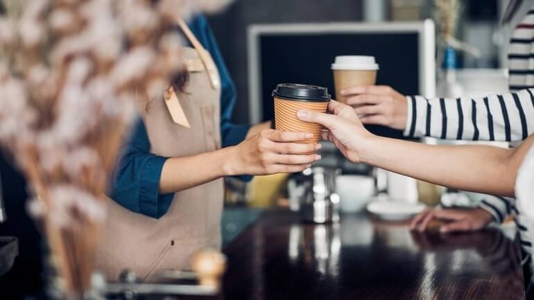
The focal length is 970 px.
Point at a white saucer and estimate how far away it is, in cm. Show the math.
Location: (394, 209)
Edge pixels: (367, 209), (423, 210)
Apparent span = √((423 - 367)² + (210 - 209)²) = 56 px
Real span ≈ 12.5 cm
Distance = focal length × real span / apparent span = 970 × 12.5 / 56 = 216.5 cm
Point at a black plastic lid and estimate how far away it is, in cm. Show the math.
Location: (302, 92)
Edge pixels: (272, 91), (329, 95)
Apparent span = √((329 - 272)² + (95 - 91)²) = 57 px
Real span ≈ 8.9 cm
Distance = focal length × real span / apparent span = 970 × 8.9 / 57 = 151.5 cm
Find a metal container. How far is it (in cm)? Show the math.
Location: (315, 195)
Edge pixels: (308, 168), (323, 223)
Apparent span = √((323 - 308)² + (223 - 168)²) = 57 px
Real span ≈ 12.6 cm
Distance = focal length × real span / apparent span = 970 × 12.6 / 57 = 214.4 cm
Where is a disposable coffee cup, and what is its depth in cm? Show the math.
Location: (297, 102)
Edge pixels: (286, 83), (317, 142)
Apparent span = √((317 - 286)² + (142 - 83)²) = 67 px
Real span ≈ 10.4 cm
Distance = focal length × real span / apparent span = 970 × 10.4 / 67 = 150.6 cm
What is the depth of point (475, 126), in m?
1.870
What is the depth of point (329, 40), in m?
2.312
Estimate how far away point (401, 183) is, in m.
2.280
